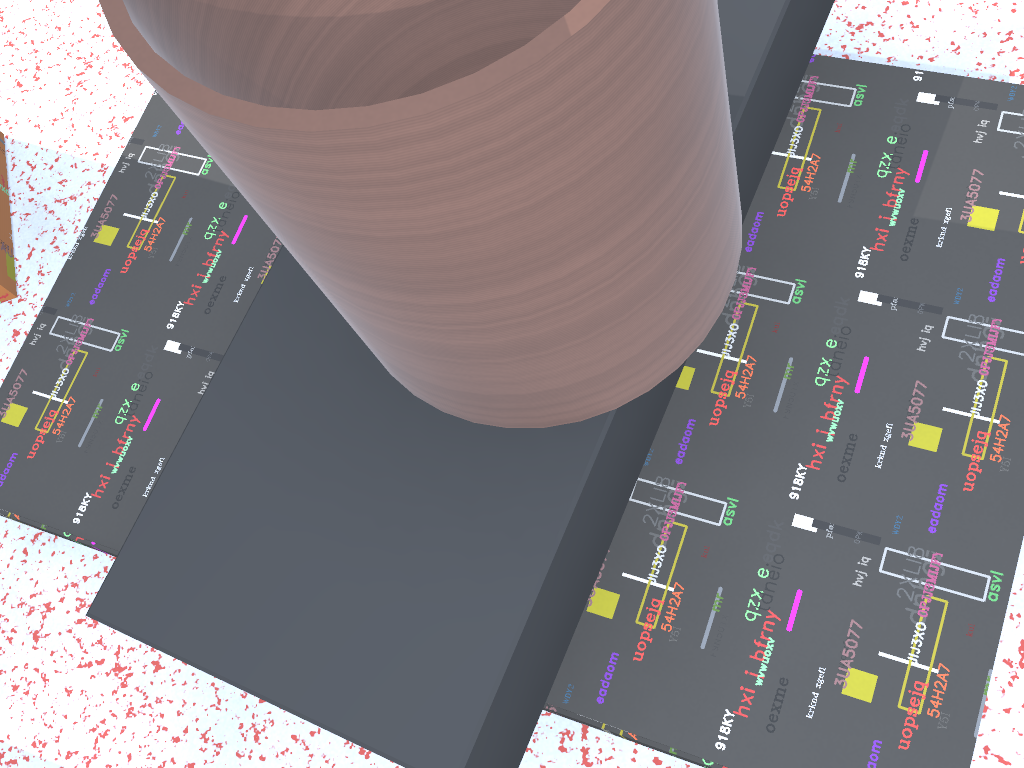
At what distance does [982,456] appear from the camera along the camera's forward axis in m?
0.247

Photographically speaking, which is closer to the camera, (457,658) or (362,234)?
(362,234)

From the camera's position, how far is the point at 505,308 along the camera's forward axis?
0.185 meters

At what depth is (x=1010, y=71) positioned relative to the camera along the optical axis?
0.290 meters

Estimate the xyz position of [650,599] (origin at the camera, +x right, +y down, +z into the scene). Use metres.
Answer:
(0.029, 0.045, 0.251)

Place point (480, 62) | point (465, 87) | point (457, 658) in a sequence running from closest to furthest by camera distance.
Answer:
point (465, 87)
point (457, 658)
point (480, 62)

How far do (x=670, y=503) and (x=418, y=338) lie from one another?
3.34 inches

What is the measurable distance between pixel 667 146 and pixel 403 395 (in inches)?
3.52

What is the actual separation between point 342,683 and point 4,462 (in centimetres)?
13.2

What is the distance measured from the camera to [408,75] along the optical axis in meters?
0.245

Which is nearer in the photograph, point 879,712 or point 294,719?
point 879,712

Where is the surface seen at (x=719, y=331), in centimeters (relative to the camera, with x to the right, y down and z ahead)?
(4.7, -1.2, 27.1)

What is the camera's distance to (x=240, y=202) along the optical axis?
317 mm

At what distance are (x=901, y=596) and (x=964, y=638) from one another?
0.014 metres

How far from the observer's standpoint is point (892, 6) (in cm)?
30.5

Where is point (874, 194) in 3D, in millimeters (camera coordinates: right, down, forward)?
(83, -44, 275)

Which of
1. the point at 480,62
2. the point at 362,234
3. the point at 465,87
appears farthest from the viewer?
the point at 480,62

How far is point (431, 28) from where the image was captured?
23.8 centimetres

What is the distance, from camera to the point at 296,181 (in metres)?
0.155

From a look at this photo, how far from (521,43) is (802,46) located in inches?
2.91

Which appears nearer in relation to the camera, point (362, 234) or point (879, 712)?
point (362, 234)

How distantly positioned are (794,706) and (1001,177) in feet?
0.417

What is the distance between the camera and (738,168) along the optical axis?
0.851 ft
